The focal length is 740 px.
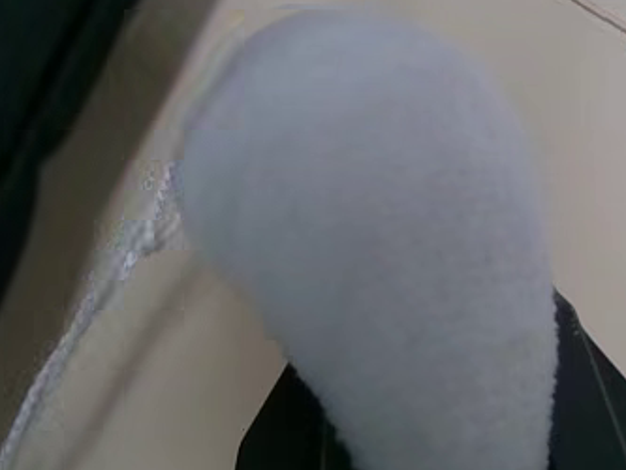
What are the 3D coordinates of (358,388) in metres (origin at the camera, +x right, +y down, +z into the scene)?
(0.004, 0.013, 0.062)

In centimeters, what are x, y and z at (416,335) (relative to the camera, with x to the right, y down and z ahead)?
(0.8, 0.8, 6.0)

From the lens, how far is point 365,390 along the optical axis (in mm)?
62

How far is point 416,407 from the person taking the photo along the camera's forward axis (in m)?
0.060

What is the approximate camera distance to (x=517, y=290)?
2.42 inches

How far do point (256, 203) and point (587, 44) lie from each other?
0.340ft

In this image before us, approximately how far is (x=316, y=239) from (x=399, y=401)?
15mm

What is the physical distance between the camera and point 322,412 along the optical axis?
64mm

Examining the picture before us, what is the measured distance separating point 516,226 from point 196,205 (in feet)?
0.109

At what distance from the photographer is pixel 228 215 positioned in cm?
7.2

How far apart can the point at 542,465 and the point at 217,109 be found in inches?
1.86

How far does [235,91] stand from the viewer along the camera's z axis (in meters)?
0.078

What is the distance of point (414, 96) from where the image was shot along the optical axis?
0.070 meters

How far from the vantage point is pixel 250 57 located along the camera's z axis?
0.084 meters

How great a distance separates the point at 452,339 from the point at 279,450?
17 millimetres

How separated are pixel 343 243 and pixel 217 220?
0.054ft

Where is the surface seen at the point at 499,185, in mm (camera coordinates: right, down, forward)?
(17, -5, 67)

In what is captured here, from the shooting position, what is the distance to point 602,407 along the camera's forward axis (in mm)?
63
